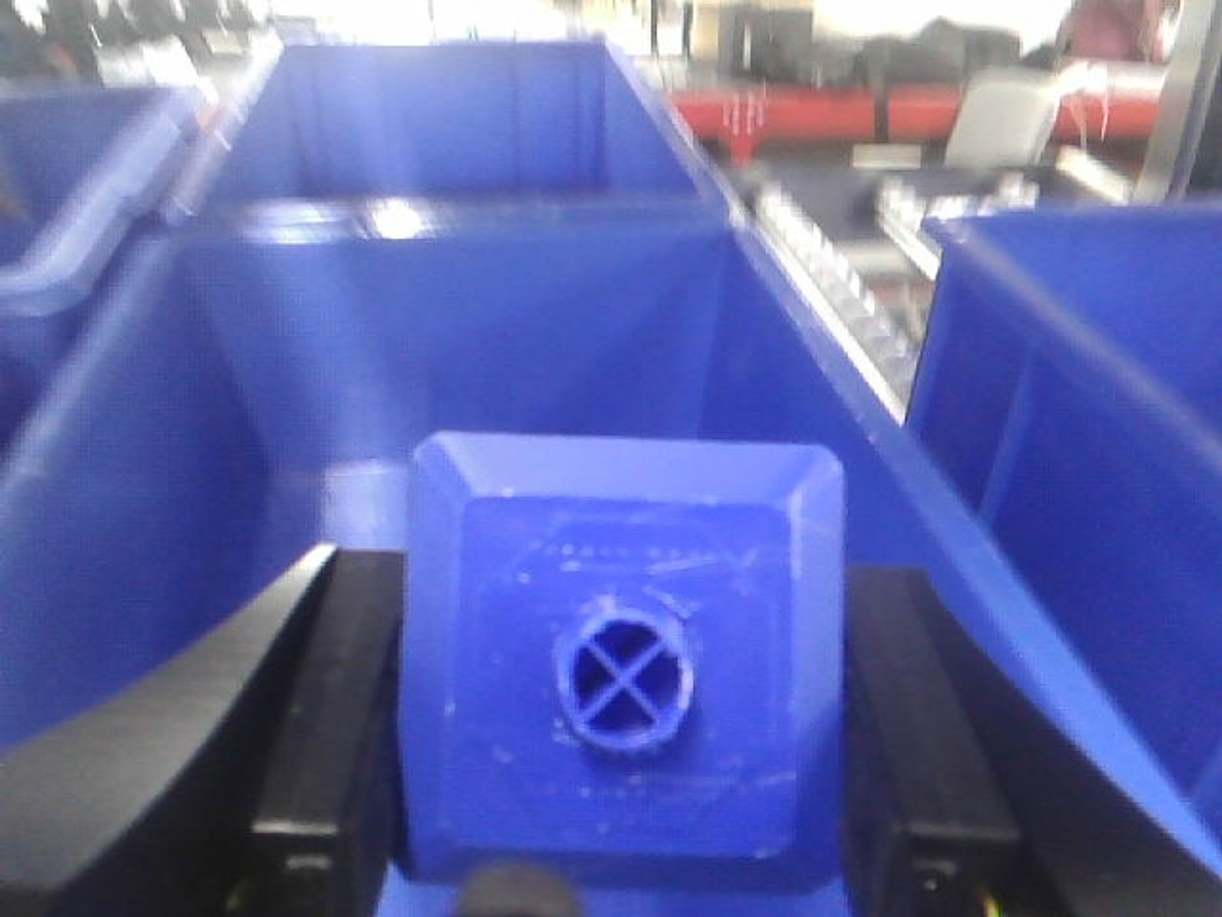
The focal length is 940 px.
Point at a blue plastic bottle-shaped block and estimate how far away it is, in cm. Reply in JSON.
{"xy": [621, 707], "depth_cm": 9.1}
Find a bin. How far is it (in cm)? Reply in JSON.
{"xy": [79, 138], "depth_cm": 72.4}
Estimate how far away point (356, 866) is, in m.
0.080
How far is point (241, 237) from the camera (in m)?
0.545
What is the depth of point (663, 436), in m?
0.650
